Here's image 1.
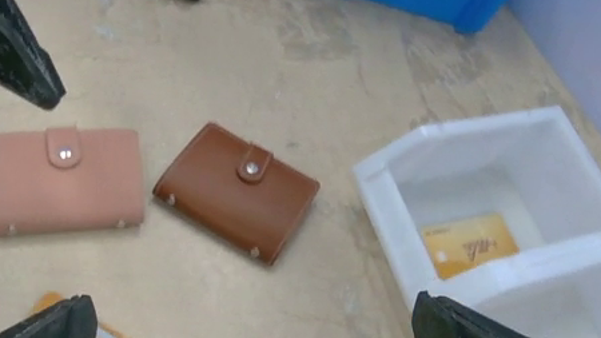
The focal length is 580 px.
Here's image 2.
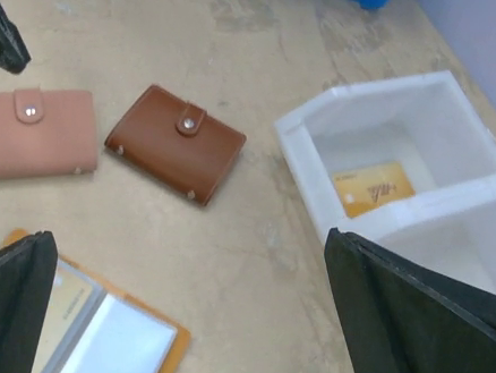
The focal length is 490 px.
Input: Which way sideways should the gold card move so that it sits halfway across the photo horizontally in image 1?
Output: left
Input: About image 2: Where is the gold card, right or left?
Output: right
